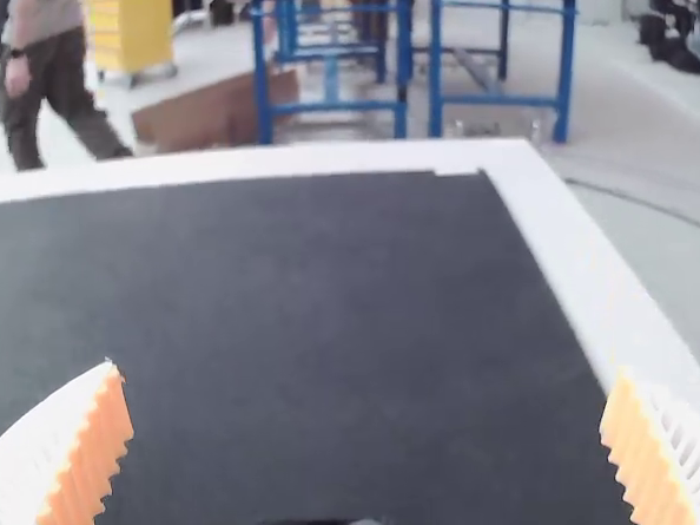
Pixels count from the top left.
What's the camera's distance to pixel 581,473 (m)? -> about 0.45 metres
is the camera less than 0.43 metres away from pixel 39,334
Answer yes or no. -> no
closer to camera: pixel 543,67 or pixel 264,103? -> pixel 264,103
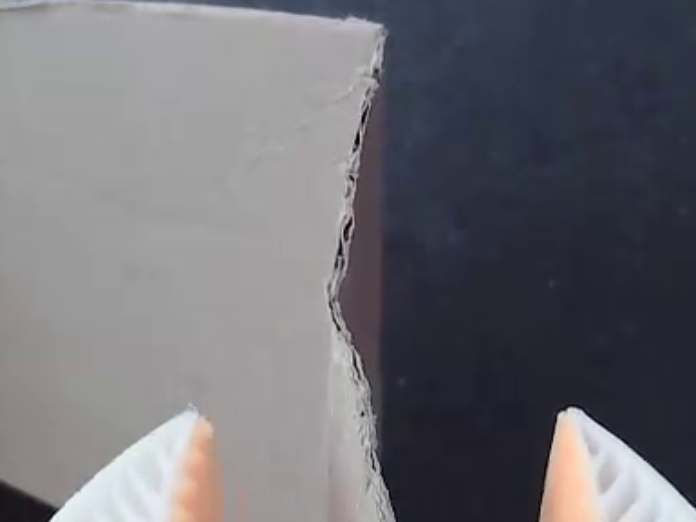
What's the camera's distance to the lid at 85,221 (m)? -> about 0.18 metres
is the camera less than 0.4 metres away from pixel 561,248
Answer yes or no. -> yes
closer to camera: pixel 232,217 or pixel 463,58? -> pixel 232,217
